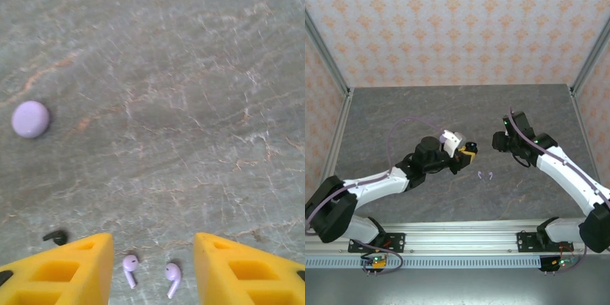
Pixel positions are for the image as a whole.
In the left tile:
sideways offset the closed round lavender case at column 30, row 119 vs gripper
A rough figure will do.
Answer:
16 cm left.
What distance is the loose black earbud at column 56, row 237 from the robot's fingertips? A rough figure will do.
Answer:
23 cm.
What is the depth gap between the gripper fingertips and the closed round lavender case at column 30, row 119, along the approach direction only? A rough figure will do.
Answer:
23 cm.
